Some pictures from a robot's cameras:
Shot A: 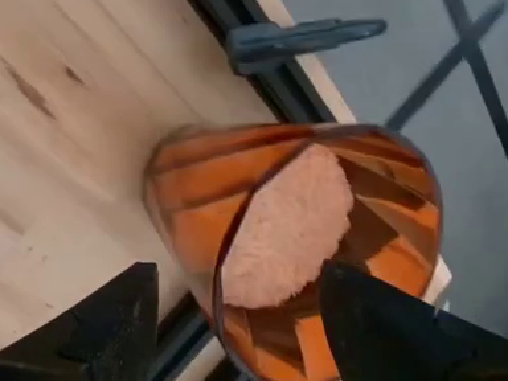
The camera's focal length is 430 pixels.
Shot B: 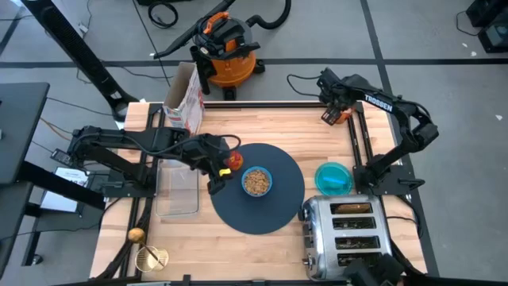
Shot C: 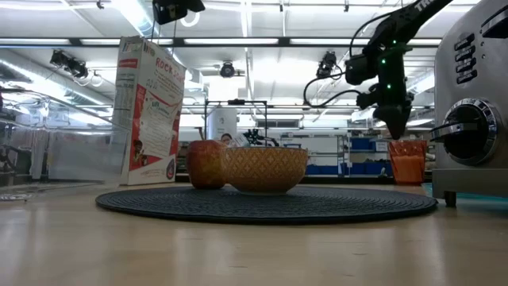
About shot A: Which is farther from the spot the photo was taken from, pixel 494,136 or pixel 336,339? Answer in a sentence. Between pixel 494,136 and pixel 336,339, the object deeper in the scene is pixel 494,136.
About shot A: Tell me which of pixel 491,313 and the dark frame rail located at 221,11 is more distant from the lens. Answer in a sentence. Comparing the dark frame rail located at 221,11 and pixel 491,313, the more distant object is pixel 491,313.
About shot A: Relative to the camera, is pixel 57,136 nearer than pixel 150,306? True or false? false
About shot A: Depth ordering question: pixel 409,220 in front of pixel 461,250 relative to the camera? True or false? true
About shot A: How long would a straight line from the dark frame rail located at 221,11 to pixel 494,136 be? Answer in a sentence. distance from the dark frame rail located at 221,11 to pixel 494,136 is roughly 194.0 cm
